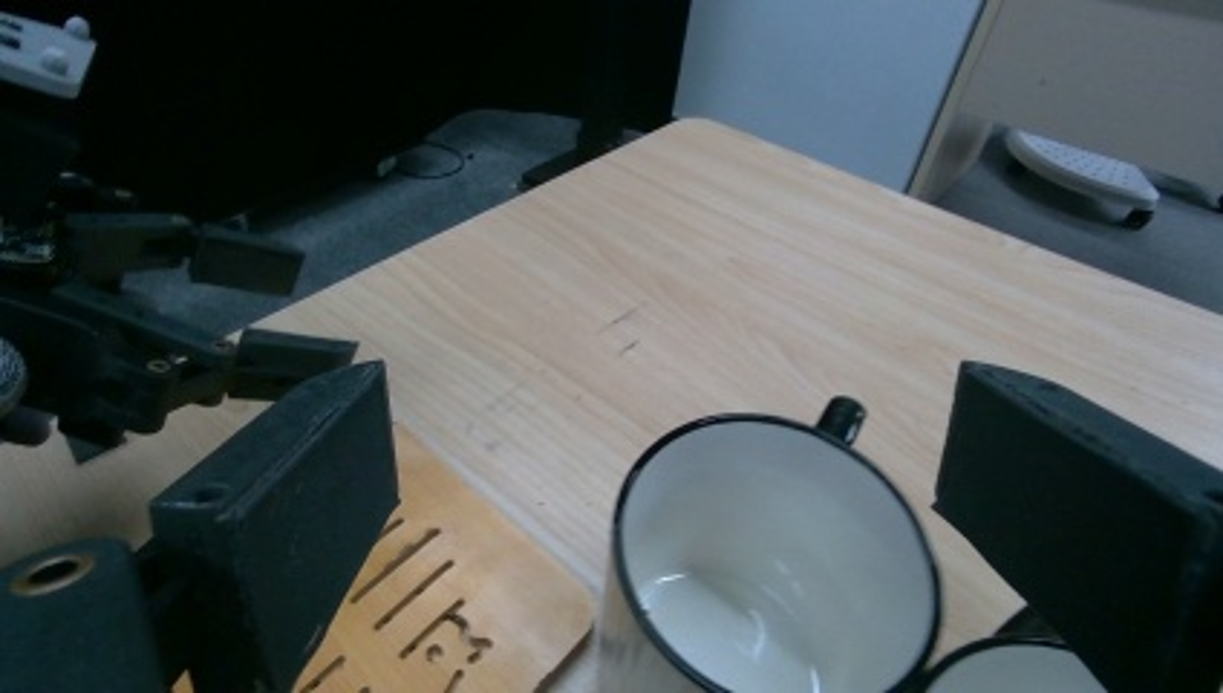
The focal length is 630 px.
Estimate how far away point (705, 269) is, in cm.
42.2
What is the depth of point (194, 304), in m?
1.232
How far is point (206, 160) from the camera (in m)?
1.282
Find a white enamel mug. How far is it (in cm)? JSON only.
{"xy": [780, 576], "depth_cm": 22.7}
